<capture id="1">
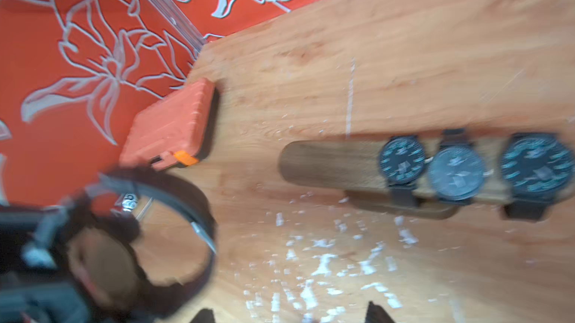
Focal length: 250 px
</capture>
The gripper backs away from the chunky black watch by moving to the left.
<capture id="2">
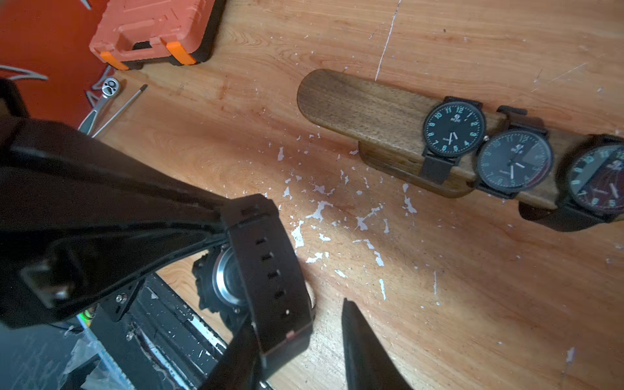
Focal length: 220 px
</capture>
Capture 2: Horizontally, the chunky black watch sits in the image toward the right.
